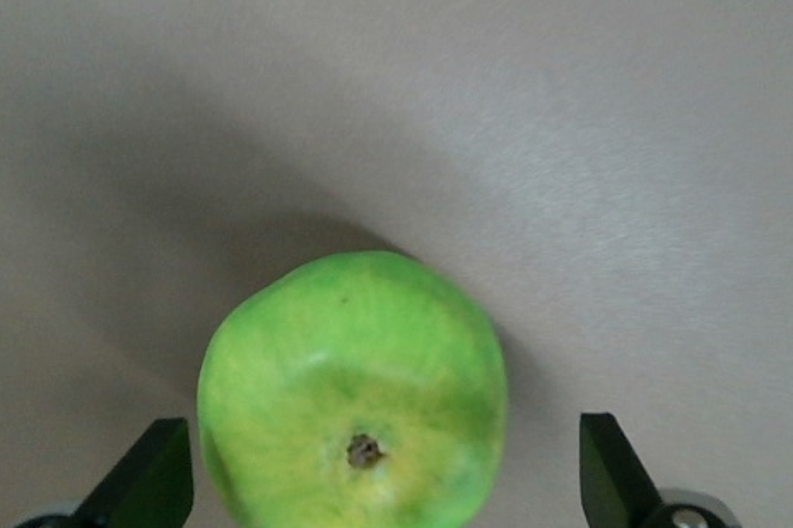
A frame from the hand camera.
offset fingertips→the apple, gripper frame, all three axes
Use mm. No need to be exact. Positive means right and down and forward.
[-5, -23, -28]
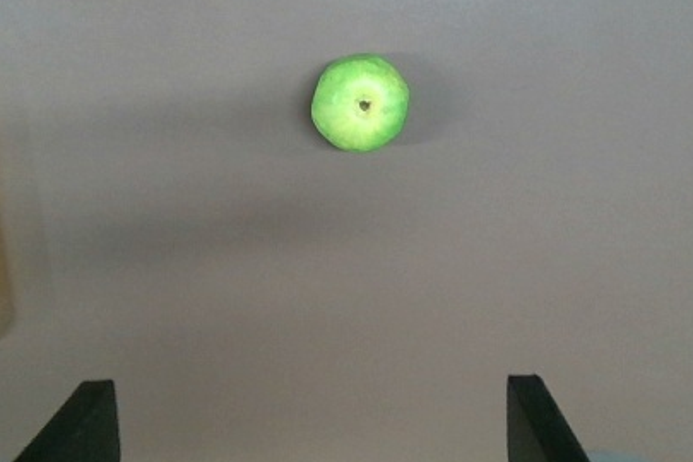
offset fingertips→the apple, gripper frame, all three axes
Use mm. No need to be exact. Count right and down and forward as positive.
[18, -60, 339]
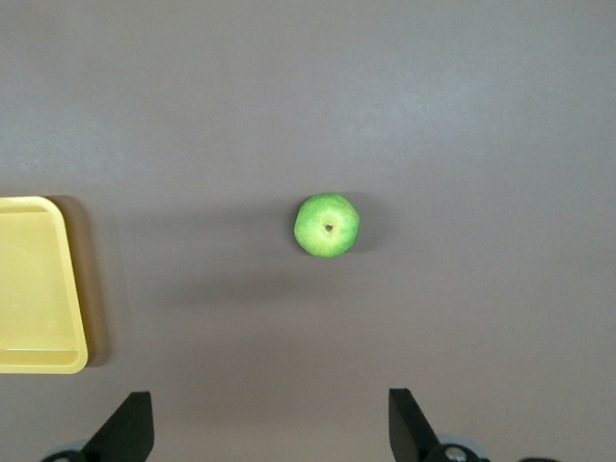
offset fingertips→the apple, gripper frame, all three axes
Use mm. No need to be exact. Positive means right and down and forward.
[48, -60, 294]
